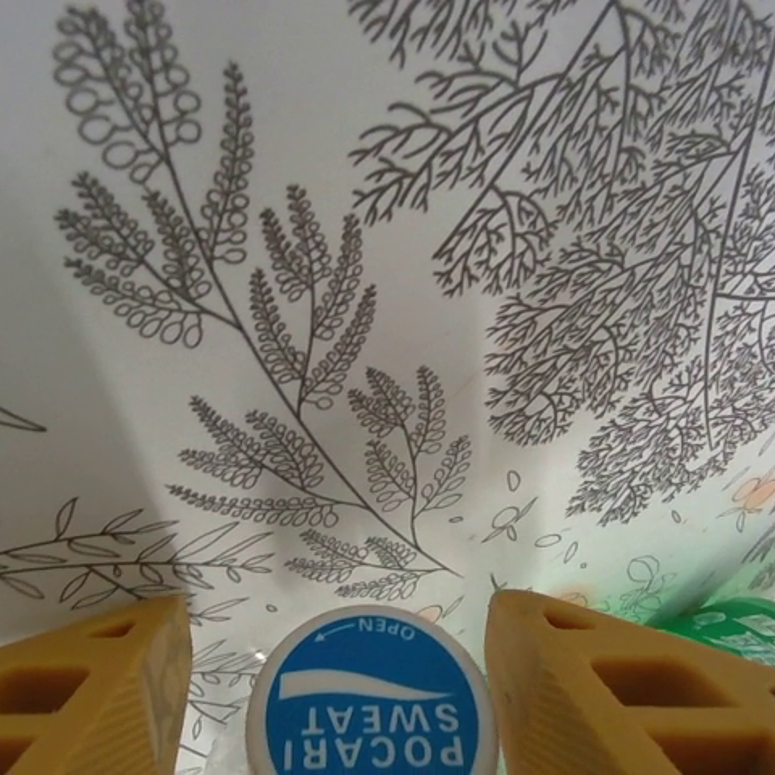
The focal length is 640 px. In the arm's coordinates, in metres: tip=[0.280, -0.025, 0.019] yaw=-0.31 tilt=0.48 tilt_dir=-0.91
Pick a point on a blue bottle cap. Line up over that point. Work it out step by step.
Blue bottle cap: pixel (370, 690)
Spot straight below the gripper: (309, 562)
Error right in the image ≈ -0.002 m
Error up in the image ≈ 0.011 m (measured in the arm's xy plane; from this camera angle, the point appears below the landing spot)
Image right, in the arm's axes = (cos(yaw), sin(yaw)) = (cos(-0.31), sin(-0.31)) = (0.952, -0.305)
Image up, in the arm's axes = (-sin(yaw), cos(yaw)) = (0.305, 0.952)
Move = error right · image right + error up · image up = -0.002 · (0.952, -0.305) + 0.011 · (0.305, 0.952) = (0.001, 0.011) m
Goal = tip + move = (0.280, -0.025) + (0.001, 0.011) = (0.281, -0.014) m
Length of the move = √(0.001² + 0.011²) = 0.011 m
Lined up before moving (within 0.02 m)? 0.011 < 0.02, so yes
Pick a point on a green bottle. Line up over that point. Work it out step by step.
Green bottle: pixel (761, 630)
Spot straight below the gripper: (309, 562)
Error right in the image ≈ 0.131 m
Error up in the image ≈ -0.089 m
Image right, in the arm's axes = (cos(yaw), sin(yaw)) = (cos(-0.31), sin(-0.31)) = (0.952, -0.305)
Image up, in the arm's axes = (-sin(yaw), cos(yaw)) = (0.305, 0.952)
Move = error right · image right + error up · image up = 0.131 · (0.952, -0.305) + (-0.089) · (0.305, 0.952) = (0.098, -0.125) m
Goal = tip + move = (0.280, -0.025) + (0.098, -0.125) = (0.378, -0.150) m
Length of the move = √(0.098² + (-0.125)²) = 0.159 m
Lined up before moving (within 0.02 m)? 0.159 ≥ 0.02, so no
